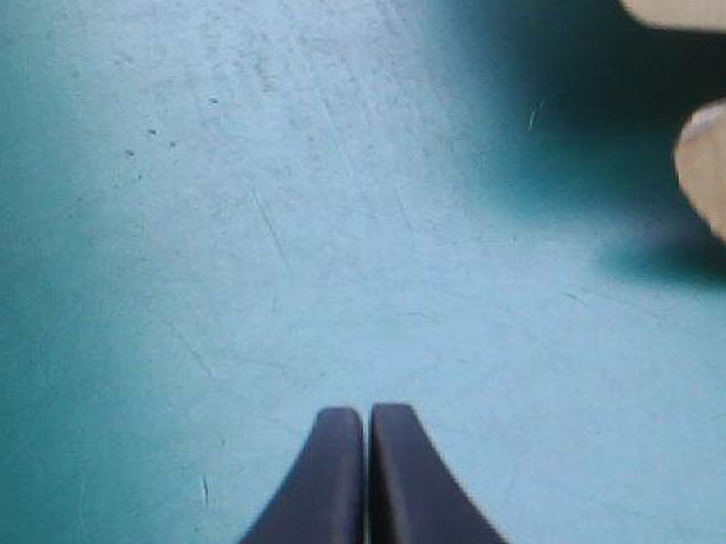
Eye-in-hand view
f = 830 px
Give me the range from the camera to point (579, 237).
32.6 cm
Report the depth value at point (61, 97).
32.8 cm
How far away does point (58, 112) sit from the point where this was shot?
32.4 cm
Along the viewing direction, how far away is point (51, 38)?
34.1 cm
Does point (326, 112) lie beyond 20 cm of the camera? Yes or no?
yes
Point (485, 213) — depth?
32.5 cm
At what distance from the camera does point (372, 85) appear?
35.1 cm
